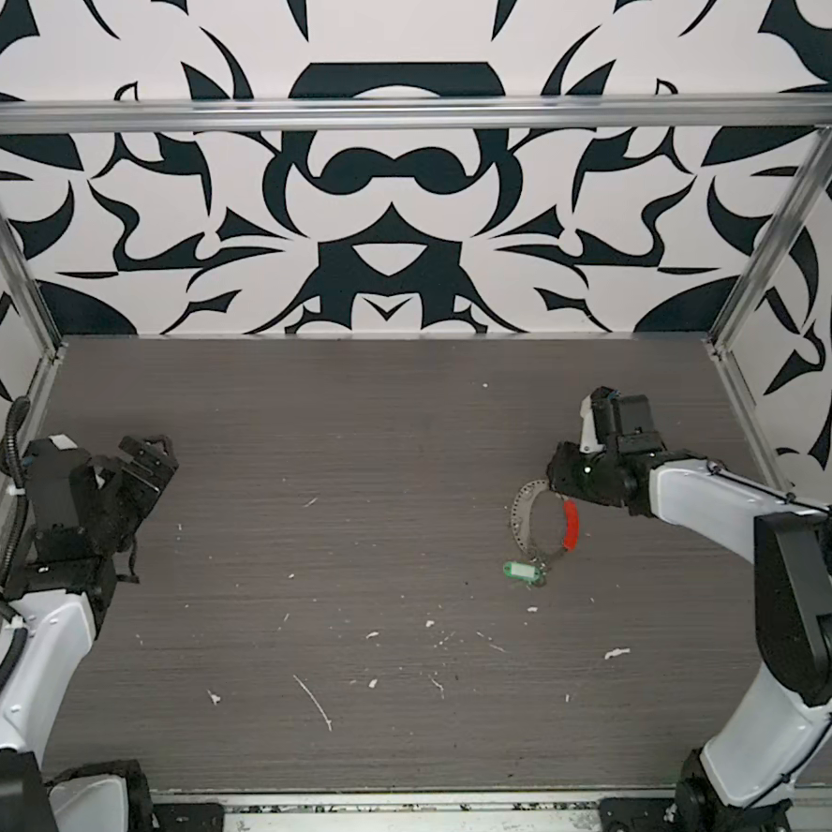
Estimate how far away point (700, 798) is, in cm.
66.7
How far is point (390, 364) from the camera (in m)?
1.240
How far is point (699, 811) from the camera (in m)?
0.666
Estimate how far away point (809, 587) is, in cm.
50.0
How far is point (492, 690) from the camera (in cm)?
85.5
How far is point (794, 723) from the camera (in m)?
0.545
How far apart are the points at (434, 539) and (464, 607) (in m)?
0.106
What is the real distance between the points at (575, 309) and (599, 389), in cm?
37.3
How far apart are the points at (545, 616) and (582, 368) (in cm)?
49.5
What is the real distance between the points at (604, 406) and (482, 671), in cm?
35.6
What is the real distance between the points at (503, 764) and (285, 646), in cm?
29.2
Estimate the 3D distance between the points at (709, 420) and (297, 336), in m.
0.701
